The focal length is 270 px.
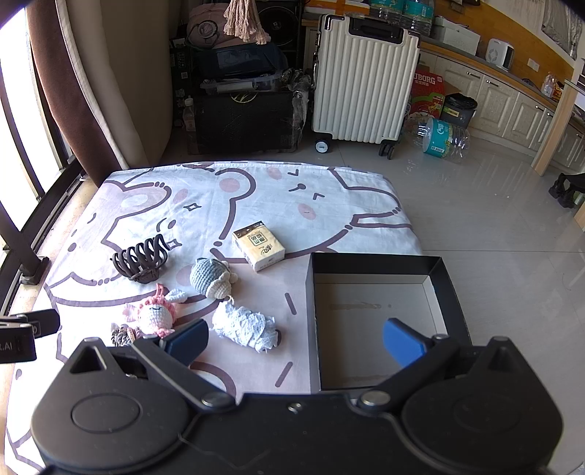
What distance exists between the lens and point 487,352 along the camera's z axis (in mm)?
65

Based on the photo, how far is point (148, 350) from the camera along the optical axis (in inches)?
2.77

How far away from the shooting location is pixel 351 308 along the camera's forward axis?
37.7 cm

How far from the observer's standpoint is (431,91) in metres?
1.04

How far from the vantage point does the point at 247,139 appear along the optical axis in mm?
893

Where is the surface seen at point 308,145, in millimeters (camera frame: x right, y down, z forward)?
(41, -437, 1034)

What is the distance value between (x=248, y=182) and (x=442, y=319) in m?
0.46

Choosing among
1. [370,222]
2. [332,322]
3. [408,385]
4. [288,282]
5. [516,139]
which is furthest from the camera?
[516,139]

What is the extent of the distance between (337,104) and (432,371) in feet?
3.29

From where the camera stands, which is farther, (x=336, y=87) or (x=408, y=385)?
(x=336, y=87)

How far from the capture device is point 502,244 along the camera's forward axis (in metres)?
0.76

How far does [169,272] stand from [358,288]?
0.30 metres

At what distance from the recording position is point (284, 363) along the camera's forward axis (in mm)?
324

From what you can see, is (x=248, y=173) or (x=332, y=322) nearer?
(x=332, y=322)

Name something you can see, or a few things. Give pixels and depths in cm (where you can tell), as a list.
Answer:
- water-bottle pack (441, 140)
- pink crochet doll (155, 316): 30.1 cm
- empty black box (376, 264): 37.7 cm
- tissue pack (258, 246): 41.3 cm
- grey crochet ball (212, 277): 34.9 cm
- white suitcase (363, 78): 79.0 cm

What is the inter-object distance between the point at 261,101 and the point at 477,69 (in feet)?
4.34

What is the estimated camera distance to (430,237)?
749 millimetres

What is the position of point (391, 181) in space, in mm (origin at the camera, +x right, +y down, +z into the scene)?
(339, -265, 924)
